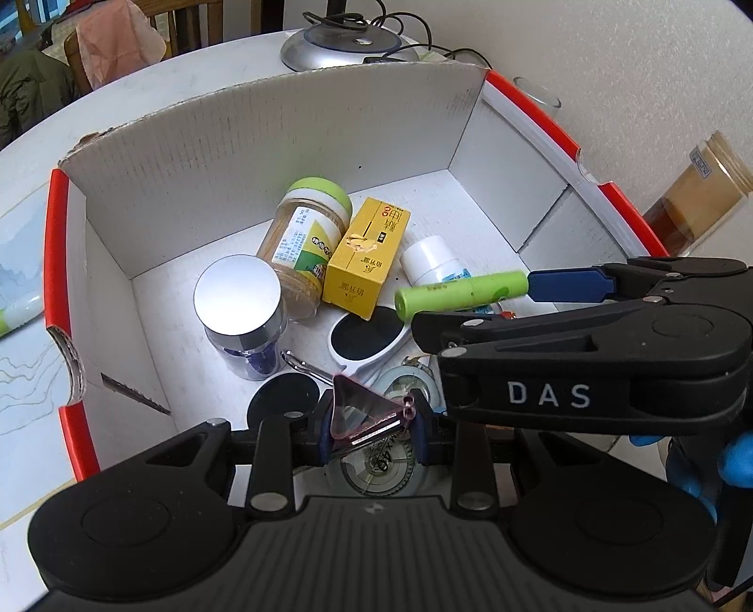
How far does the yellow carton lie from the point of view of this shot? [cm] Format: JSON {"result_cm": 18.4}
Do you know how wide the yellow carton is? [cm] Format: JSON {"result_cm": 3.0}
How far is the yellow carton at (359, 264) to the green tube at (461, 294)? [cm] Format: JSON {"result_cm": 5.7}
